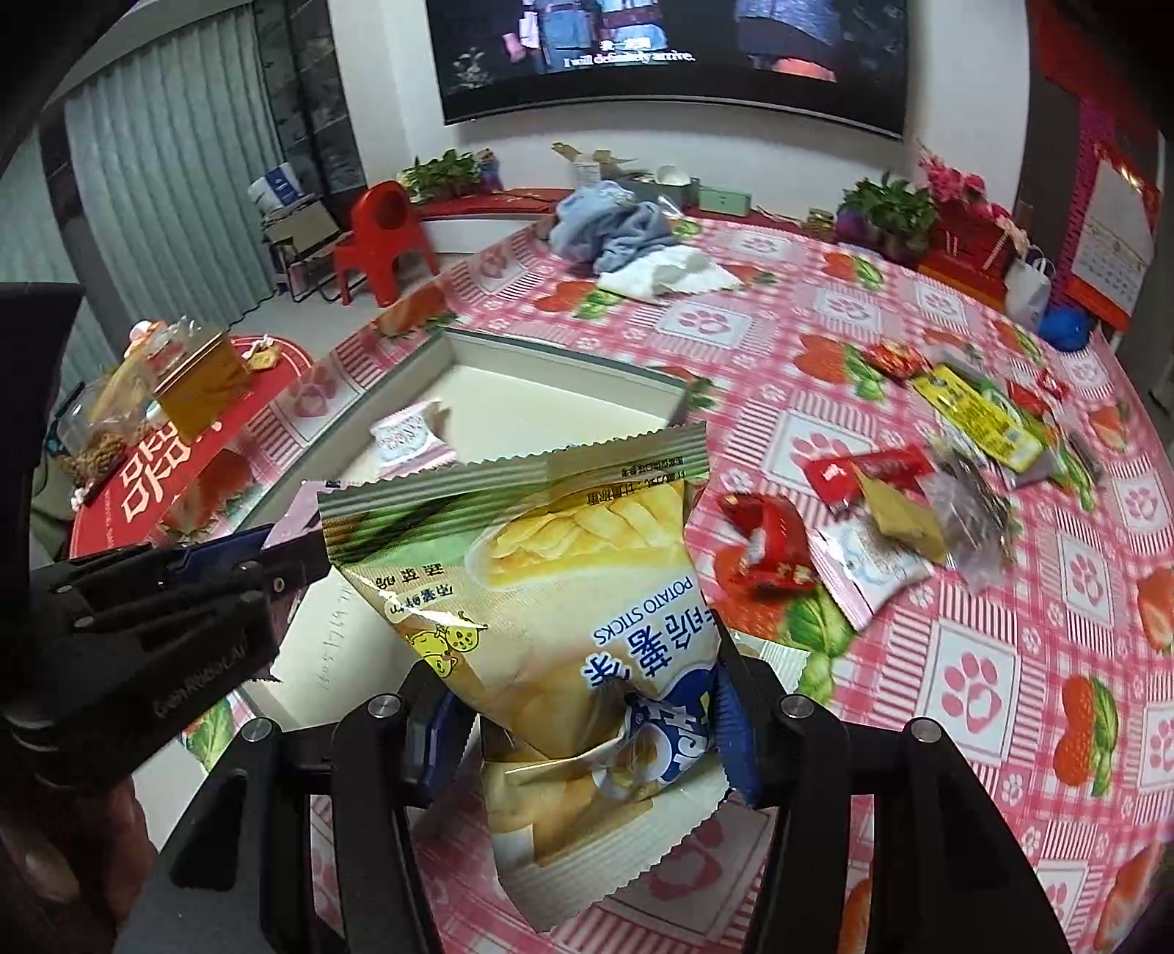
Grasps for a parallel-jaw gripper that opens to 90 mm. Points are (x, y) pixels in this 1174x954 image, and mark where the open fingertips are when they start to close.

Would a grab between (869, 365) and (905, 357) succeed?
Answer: No

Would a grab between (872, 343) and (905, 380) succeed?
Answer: Yes

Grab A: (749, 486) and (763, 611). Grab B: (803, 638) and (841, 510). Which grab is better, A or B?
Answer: A

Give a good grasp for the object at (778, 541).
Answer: [[718, 547], [814, 540]]

